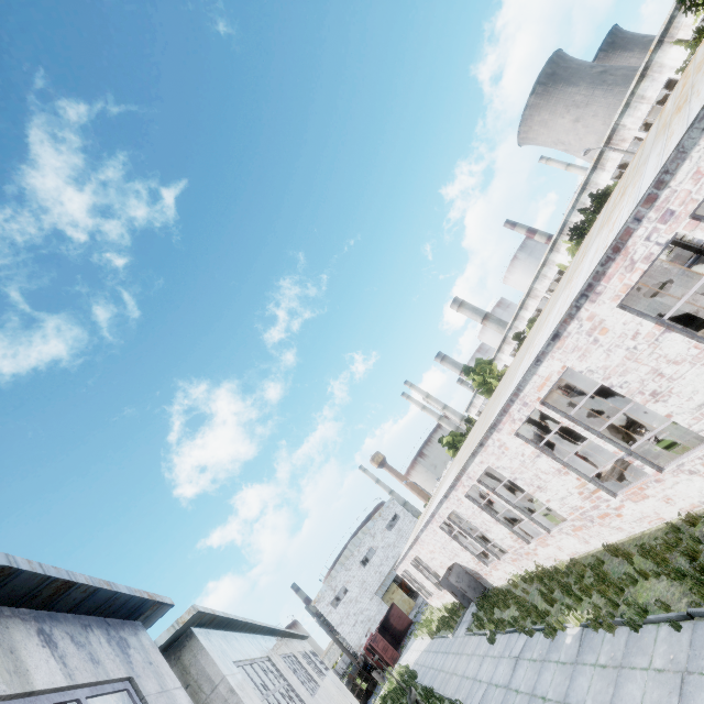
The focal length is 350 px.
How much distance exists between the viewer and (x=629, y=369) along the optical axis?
7816 mm

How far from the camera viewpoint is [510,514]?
92.5 feet

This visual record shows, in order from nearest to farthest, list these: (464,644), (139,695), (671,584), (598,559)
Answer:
(139,695) < (671,584) < (598,559) < (464,644)

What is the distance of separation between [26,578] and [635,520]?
45.2ft

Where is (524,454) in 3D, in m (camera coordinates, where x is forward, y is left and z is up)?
(11.89, -5.82, -3.47)

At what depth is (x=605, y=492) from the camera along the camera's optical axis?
10.5 m

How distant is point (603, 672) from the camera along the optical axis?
8383 millimetres

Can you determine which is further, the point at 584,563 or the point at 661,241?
the point at 584,563

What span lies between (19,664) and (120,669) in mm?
1784

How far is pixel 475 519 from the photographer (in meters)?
17.1

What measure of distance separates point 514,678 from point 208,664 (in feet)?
35.1

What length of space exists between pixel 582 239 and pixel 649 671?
21.2 metres

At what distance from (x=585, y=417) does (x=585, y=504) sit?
3.36 metres

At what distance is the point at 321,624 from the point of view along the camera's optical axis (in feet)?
172

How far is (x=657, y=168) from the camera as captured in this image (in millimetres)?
5688

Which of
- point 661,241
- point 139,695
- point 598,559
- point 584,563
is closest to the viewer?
point 139,695

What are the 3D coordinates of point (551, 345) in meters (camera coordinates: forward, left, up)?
(8.76, -4.97, 0.15)

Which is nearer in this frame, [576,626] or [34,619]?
[34,619]

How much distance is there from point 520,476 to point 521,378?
15.8 ft

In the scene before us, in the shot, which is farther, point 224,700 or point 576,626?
point 576,626

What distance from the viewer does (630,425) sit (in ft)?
52.7

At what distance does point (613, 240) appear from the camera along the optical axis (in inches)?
250

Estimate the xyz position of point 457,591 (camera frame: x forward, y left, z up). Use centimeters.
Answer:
(2334, -697, -1587)
